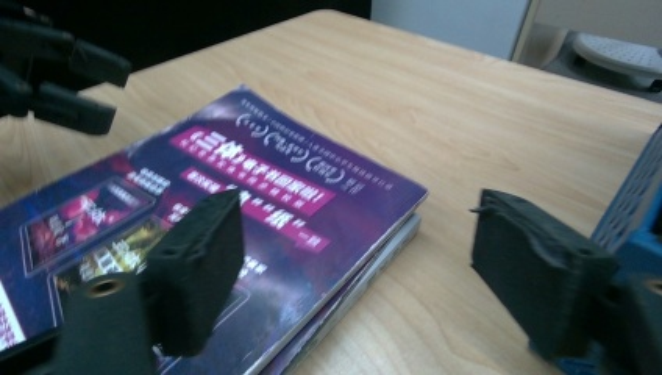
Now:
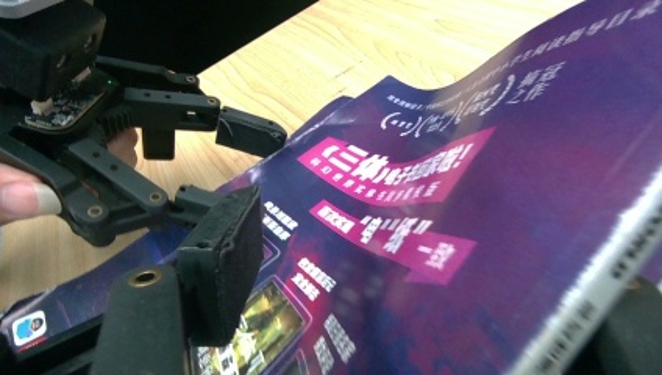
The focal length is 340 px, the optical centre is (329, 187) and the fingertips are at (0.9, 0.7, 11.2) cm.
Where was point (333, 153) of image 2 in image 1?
[198, 137]
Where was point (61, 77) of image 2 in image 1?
out of view
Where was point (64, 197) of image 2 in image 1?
out of view
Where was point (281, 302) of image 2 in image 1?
[159, 231]
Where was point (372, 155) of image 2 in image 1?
[230, 141]
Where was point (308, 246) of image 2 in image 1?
[181, 196]
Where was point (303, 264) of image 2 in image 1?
[177, 207]
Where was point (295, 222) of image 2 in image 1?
[168, 181]
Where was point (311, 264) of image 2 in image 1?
[184, 207]
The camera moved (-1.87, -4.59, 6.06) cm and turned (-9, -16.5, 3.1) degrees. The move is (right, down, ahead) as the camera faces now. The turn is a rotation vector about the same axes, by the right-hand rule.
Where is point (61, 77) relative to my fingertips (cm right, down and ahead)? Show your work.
Match in image 1: out of view, so can't triangulate
Estimated depth ≈ 14.6 cm
Right of the camera = (x - centre x) * depth / focal length = (61 - 329) * 14.6 / 340 = -11.5 cm
Down from the camera = (y - centre y) * depth / focal length = (77 - 187) * 14.6 / 340 = -4.7 cm
Offset = (right, down, depth) - fingertips = (-11.5, -4.7, 14.6) - (0.9, 0.7, 11.2) = (-12.4, -5.4, 3.4) cm
Would closing now pinch that exact spot? no
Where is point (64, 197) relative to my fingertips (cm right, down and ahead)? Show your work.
Match in image 1: out of view, so can't triangulate
Estimated depth ≈ 13.3 cm
Right of the camera = (x - centre x) * depth / focal length = (64 - 329) * 13.3 / 340 = -10.4 cm
Down from the camera = (y - centre y) * depth / focal length = (197 - 187) * 13.3 / 340 = 0.4 cm
Offset = (right, down, depth) - fingertips = (-10.4, 0.4, 13.3) - (0.9, 0.7, 11.2) = (-11.3, -0.3, 2.1) cm
Would closing now pinch that exact spot? no
